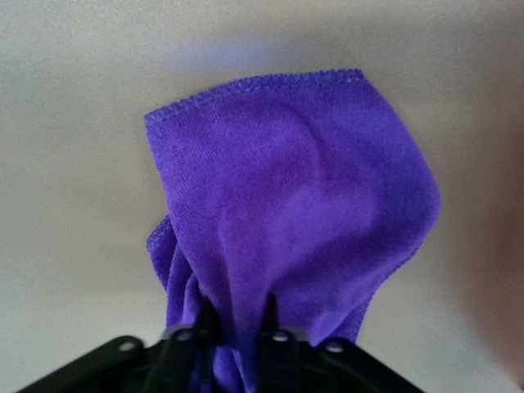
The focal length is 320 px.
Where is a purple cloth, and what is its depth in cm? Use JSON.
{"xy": [300, 188], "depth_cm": 13.5}
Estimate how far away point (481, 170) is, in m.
0.151
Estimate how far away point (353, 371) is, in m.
0.097
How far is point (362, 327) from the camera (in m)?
0.205
